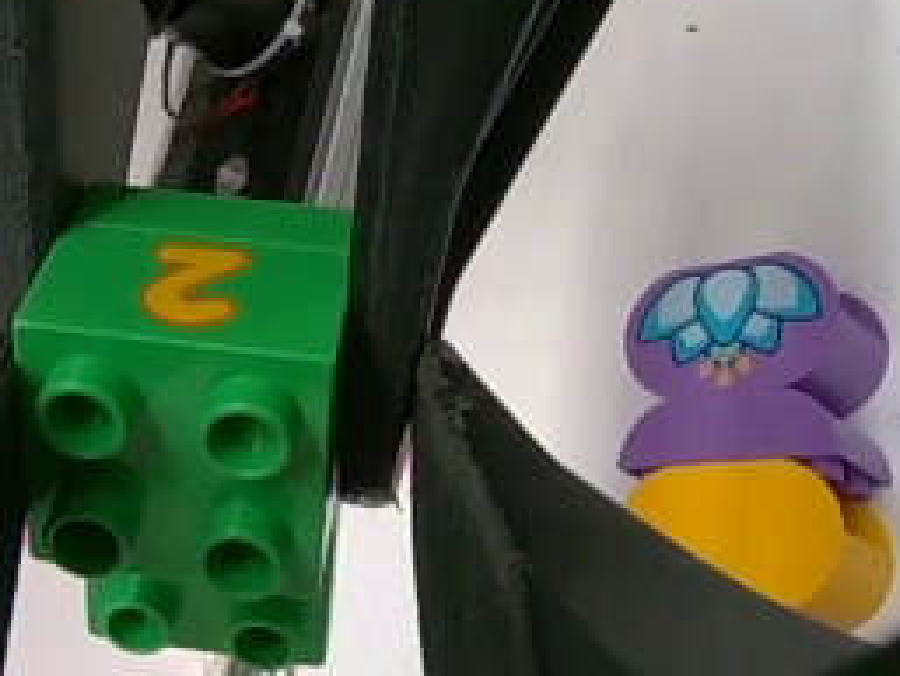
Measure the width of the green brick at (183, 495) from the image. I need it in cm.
around 2.9 centimeters
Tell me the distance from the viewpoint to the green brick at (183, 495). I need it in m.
around 0.138 meters
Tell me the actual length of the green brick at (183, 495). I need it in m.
around 0.049 meters
